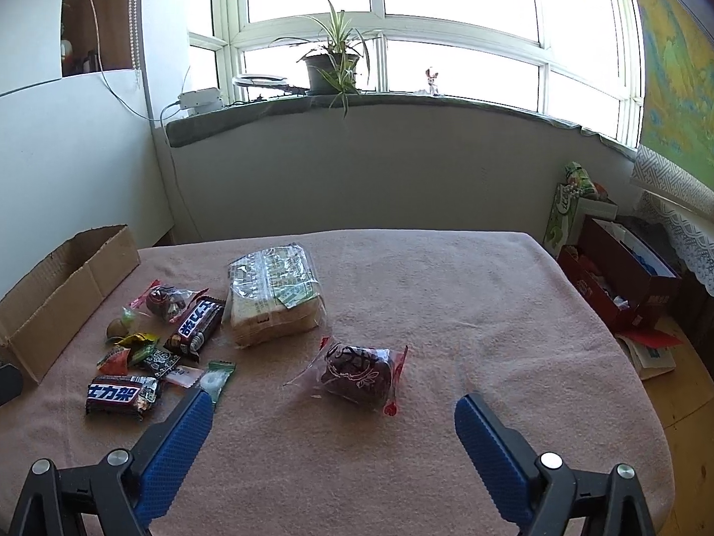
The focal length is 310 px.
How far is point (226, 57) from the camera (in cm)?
105.1
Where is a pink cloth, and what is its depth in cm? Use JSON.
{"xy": [316, 517], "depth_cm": 14.2}
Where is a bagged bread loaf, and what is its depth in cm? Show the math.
Location: (274, 288)
Edge pixels: (228, 305), (318, 281)
Span in the image = √((318 − 228)² + (305 − 281)²) = 93 px
Real span ≈ 7.8 cm
Depth = focal length × real span ÷ span in the image = 310 × 7.8 ÷ 93 = 26.0 cm
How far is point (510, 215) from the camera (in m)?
0.774
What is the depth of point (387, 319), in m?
0.268
